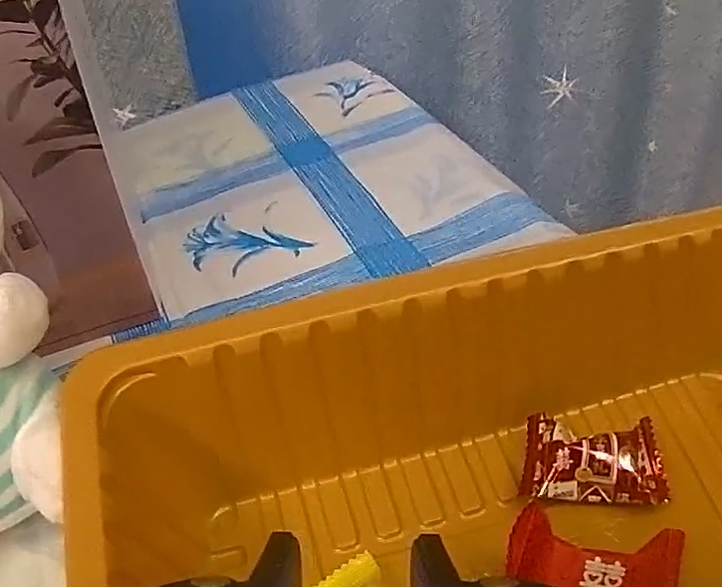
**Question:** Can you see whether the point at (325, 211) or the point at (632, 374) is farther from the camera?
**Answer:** The farther one is the point at (325, 211).

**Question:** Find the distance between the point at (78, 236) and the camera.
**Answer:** It's 0.292 m away.

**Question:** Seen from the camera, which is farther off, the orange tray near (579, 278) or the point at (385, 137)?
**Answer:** The point at (385, 137) is the farther one.

